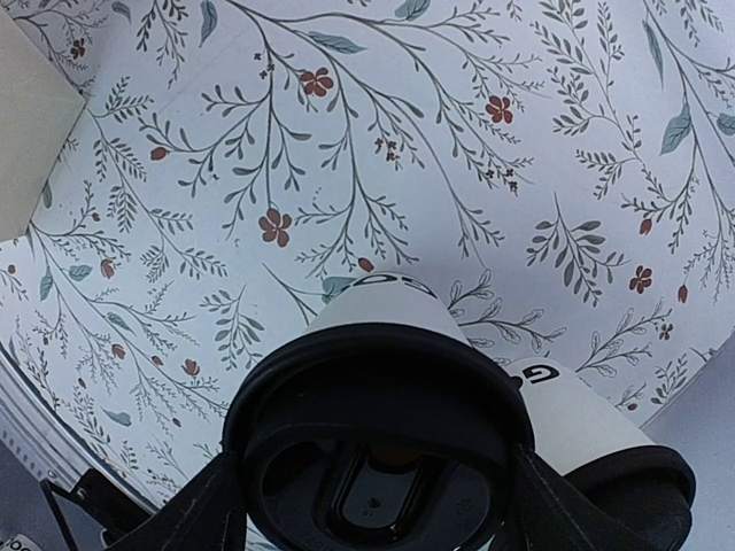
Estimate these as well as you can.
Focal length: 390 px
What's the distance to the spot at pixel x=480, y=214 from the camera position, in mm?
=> 187
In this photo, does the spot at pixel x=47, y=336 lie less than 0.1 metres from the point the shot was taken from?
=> nope
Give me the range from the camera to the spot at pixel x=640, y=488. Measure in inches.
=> 3.7
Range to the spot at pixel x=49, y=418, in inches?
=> 9.6
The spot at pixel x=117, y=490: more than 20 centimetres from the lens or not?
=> yep
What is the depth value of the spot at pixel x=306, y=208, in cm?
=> 19.0
